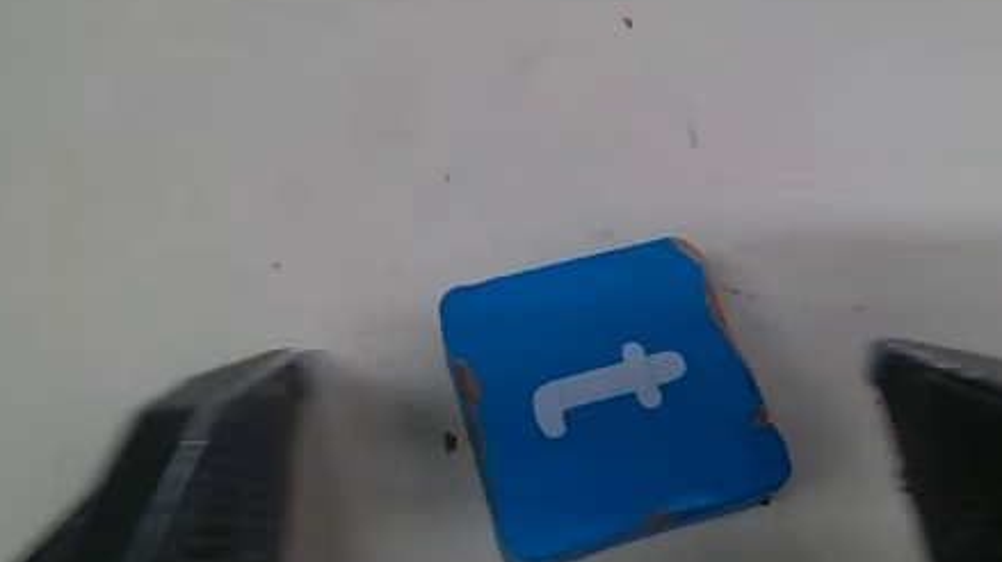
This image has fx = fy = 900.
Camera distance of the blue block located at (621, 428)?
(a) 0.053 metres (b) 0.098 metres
(b)

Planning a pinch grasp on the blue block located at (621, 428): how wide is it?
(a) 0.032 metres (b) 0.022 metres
(a)

